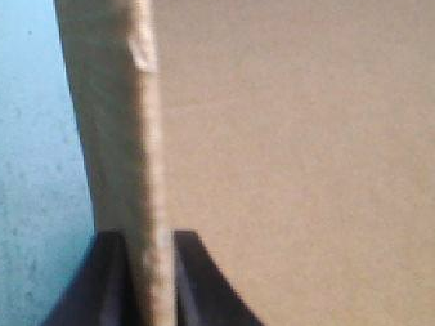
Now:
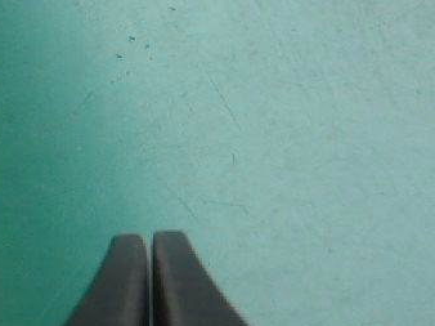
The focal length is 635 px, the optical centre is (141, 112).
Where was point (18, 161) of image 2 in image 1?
out of view
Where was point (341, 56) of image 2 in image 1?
out of view
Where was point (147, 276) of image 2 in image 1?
on the gripper
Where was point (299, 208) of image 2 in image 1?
out of view
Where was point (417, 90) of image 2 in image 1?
out of view
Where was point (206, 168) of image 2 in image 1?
out of view
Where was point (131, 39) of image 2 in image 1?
out of view
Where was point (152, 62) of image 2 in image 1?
out of view
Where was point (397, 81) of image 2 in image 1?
out of view
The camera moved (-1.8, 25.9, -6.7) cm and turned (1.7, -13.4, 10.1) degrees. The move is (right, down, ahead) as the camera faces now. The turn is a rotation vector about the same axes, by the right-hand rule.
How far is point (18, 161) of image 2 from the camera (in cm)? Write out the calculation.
In image 1: out of view, so can't triangulate
Depth by eye ≈ 32.5 cm
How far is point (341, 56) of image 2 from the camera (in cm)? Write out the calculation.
In image 1: out of view, so can't triangulate
Depth by eye ≈ 33.0 cm
